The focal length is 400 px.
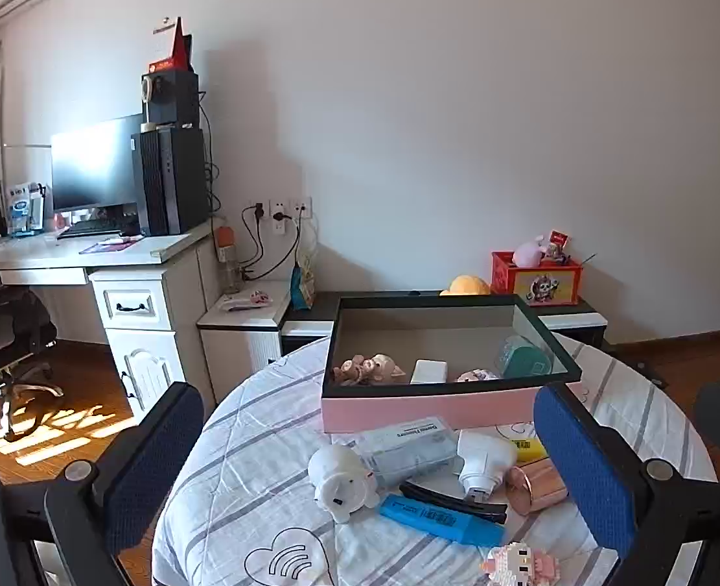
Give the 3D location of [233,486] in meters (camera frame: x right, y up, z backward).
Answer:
(-0.113, -0.174, -0.316)

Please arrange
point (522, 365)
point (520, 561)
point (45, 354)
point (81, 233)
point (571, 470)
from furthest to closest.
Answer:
point (45, 354) → point (81, 233) → point (522, 365) → point (520, 561) → point (571, 470)

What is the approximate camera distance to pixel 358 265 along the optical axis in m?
1.584

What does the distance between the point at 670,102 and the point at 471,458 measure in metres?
1.939

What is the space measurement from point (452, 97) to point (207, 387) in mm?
1404

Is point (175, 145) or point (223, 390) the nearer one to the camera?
point (175, 145)

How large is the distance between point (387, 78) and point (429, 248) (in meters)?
0.682

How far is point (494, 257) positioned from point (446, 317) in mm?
1013

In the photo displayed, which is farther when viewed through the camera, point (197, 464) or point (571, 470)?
point (197, 464)

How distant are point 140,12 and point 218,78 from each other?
559 mm

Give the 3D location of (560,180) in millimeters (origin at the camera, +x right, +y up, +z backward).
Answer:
(818, 451, -1437)

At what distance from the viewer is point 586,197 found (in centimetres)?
145.5

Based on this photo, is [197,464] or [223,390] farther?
[223,390]

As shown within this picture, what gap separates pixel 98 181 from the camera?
52.49 inches

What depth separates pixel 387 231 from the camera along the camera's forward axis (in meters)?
1.535

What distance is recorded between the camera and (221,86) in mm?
1354

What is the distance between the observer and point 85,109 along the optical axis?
4.501 feet

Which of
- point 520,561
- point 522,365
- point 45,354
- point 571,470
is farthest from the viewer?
point 45,354

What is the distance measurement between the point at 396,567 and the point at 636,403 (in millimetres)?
337

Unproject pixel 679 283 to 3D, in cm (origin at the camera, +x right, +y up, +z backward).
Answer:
(163.5, 1.7, -156.5)

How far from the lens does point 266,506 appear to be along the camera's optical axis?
298 mm

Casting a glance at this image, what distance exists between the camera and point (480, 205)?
1488 mm

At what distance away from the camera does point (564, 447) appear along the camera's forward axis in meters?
0.086
